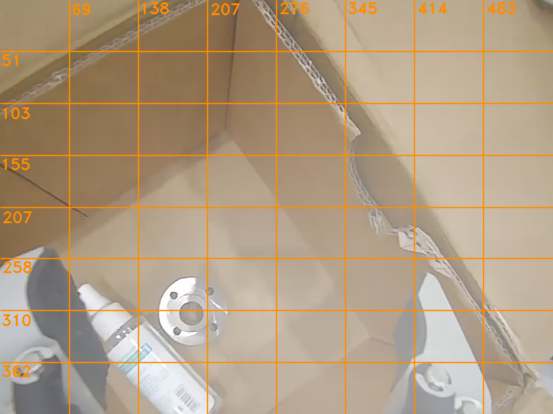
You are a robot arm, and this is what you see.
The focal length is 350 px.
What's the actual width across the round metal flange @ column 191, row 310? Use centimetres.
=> 5.6
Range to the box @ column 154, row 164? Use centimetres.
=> 27.8
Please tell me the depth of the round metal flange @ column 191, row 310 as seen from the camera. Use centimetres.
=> 28.8
